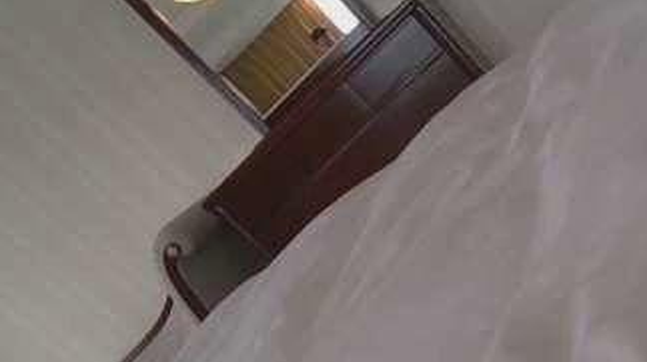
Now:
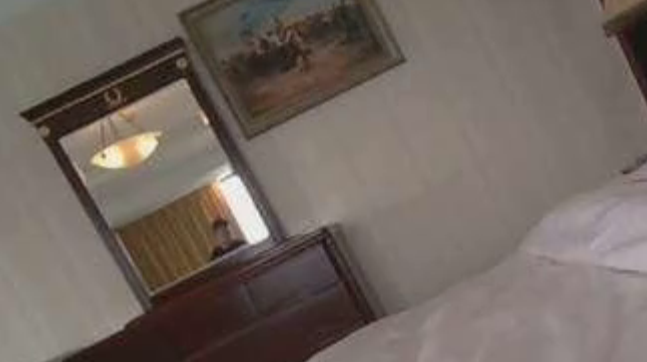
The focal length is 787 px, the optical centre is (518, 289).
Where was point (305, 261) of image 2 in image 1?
[401, 39]
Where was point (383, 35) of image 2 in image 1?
out of view
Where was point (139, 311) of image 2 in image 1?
[258, 137]
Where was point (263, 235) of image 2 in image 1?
[353, 24]
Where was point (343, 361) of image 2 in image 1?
[446, 128]
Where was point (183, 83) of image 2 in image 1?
out of view
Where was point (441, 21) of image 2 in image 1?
out of view
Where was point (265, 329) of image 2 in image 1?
[382, 123]
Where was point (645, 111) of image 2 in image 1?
out of view
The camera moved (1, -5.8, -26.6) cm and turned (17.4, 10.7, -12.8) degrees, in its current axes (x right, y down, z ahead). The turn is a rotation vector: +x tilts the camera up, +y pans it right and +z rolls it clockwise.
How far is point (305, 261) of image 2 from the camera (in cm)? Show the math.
Match in image 1: (401, 39)
Lens distortion: small
With the camera's turn undone = (401, 39) rotated by (-17.4, -10.7, 12.8) degrees = (288, 244)
Disparity in x = 288 - 305 = -17 px
Pixels from centre = 288 - 518 = -230 px
Depth = (focal length * move right - pixels from centre * move ahead) / disparity = (787 * 1 - (-230) * (-26.6)) / (-17) = (787 - 6118) / (-17) = -5331 / (-17) = 313.6 cm
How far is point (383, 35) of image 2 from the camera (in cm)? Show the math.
Match in image 1: out of view, so can't triangulate
Depth: about 356.2 cm
